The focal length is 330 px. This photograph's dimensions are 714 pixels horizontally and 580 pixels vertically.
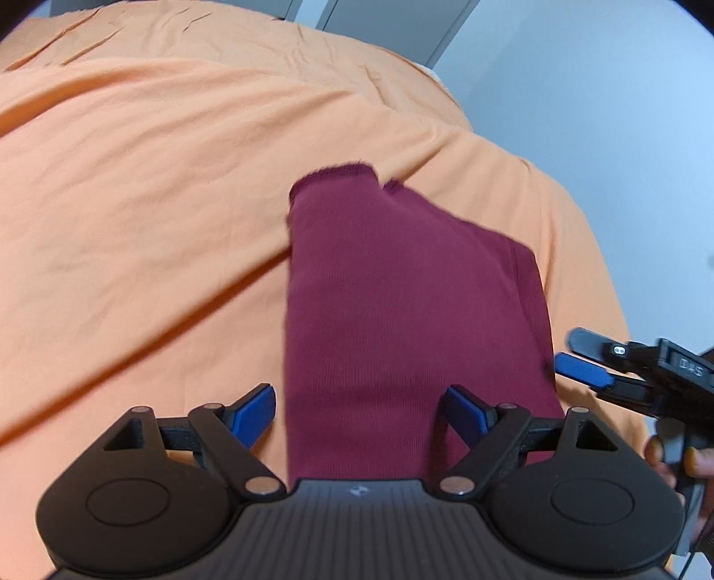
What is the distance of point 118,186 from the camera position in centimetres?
18.4

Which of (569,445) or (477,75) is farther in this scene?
(477,75)

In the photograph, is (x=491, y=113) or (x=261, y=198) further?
(x=491, y=113)

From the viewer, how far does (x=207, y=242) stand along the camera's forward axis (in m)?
0.196

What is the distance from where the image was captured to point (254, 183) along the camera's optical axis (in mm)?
234

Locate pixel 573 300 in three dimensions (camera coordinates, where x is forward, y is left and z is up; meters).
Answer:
(0.318, -0.247, 0.005)

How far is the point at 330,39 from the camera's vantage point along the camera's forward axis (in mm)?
830

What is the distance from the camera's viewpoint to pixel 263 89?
0.970 ft

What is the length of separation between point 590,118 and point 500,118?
703 mm

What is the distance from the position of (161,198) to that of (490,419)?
232 mm

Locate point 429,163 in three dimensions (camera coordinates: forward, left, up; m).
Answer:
(0.336, -0.081, 0.154)

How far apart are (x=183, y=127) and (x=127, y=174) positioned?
0.074 metres

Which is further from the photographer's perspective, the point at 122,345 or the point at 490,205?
the point at 490,205

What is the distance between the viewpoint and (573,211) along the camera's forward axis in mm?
467

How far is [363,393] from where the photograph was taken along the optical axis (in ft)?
0.493

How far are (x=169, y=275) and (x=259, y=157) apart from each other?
0.131 metres

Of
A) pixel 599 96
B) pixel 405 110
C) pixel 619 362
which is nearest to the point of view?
pixel 619 362

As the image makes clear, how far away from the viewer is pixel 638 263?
2.822 feet

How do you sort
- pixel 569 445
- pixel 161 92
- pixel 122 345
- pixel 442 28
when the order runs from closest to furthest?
pixel 569 445 → pixel 122 345 → pixel 161 92 → pixel 442 28

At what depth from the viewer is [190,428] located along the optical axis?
0.085 meters

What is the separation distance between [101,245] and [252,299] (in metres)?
0.108

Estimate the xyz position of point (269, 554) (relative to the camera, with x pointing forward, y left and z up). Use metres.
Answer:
(0.041, 0.014, -0.040)

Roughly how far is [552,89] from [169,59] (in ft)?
5.738
